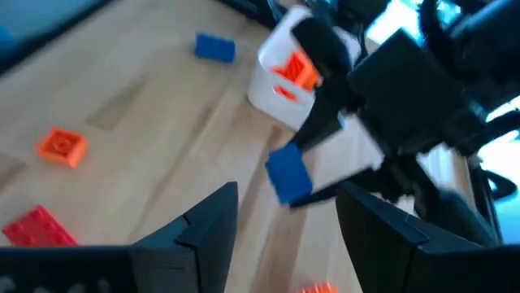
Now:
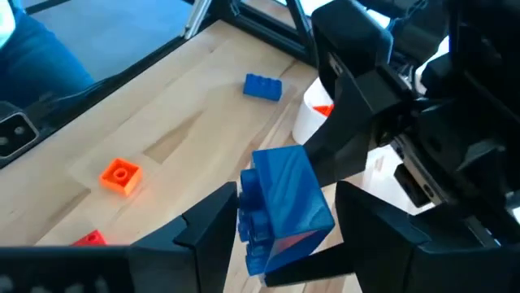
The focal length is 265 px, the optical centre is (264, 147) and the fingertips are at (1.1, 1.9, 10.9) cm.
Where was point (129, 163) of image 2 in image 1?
[71, 132]
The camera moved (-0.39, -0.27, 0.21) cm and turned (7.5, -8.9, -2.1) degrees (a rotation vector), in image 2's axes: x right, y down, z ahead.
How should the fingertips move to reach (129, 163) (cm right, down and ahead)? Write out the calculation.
Match in image 1: (71, 132)
Lens distortion: small
Corrected for the turn = (71, 132) rotated by (-7.5, 8.9, 2.1) degrees = (128, 161)
Shift in y = 161 - 163 = -2 px, too small to triangulate
Estimated depth ≈ 30.9 cm
Right of the camera ≈ -15.9 cm
Down from the camera ≈ 1.8 cm
From the fingertips = (right, down, depth) - fingertips = (-15.9, 1.8, 30.9) - (1.1, 1.9, 10.9) = (-17.0, -0.1, 20.0) cm
Between the fingers? no
